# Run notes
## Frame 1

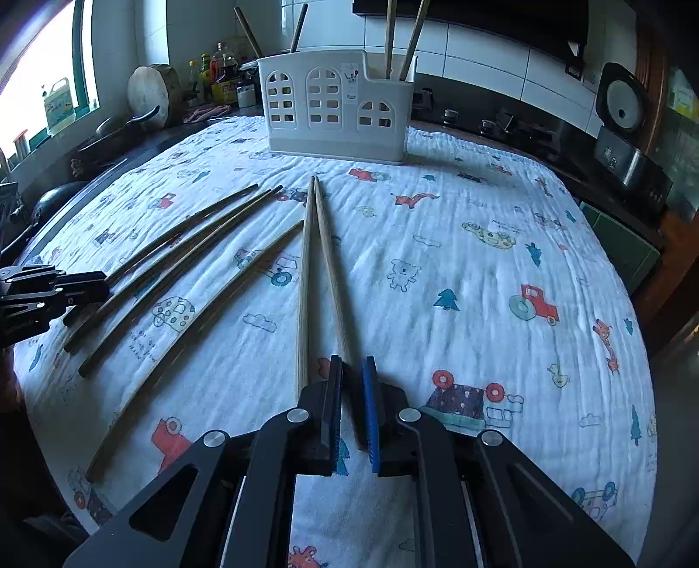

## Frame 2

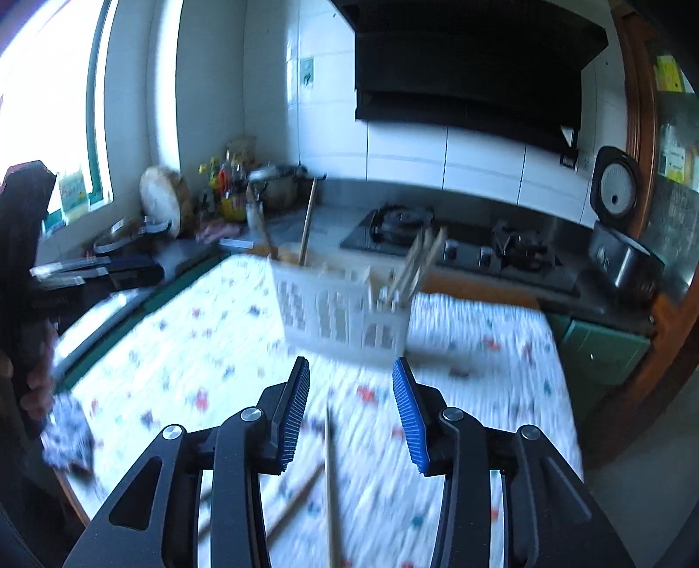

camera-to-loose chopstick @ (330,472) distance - 9.7 inches
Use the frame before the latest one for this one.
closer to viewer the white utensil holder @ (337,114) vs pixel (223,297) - Pixel (223,297)
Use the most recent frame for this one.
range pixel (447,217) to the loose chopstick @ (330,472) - 40.8 inches
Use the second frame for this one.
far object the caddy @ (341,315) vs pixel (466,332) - Pixel (466,332)
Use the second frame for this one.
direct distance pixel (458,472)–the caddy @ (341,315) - 11.4 inches
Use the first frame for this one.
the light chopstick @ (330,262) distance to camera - 6.8 inches
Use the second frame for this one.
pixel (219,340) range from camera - 16.6 inches
